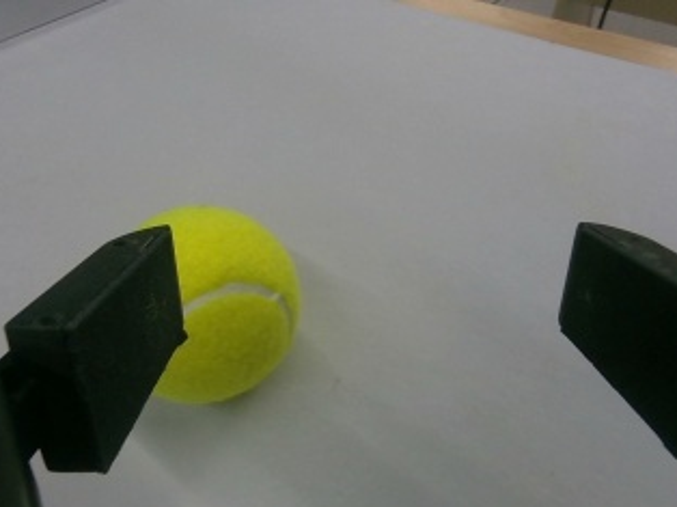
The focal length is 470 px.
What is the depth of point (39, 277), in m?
0.213
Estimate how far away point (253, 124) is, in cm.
29.2
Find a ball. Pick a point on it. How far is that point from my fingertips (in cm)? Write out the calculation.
Where the fingertips would meet: pixel (374, 286), depth ≈ 11.2 cm
Ball: pixel (229, 309), depth ≈ 13.7 cm
Forward = object depth − fingertip depth = 13.7 − 11.2 = 2.5 cm
Right of the fingertips ≈ -4.0 cm
Down from the fingertips ≈ 0.8 cm
Straight-line distance = √(forward² + right² + down²) = √(2.5² + (-4.0)² + 0.8²) = 4.8 cm
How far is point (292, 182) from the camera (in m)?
0.255
